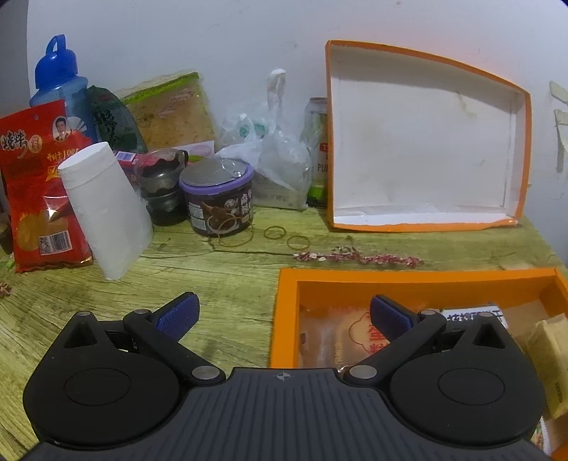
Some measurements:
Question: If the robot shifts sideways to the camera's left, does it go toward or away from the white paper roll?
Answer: toward

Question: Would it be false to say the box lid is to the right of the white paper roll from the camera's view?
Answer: no

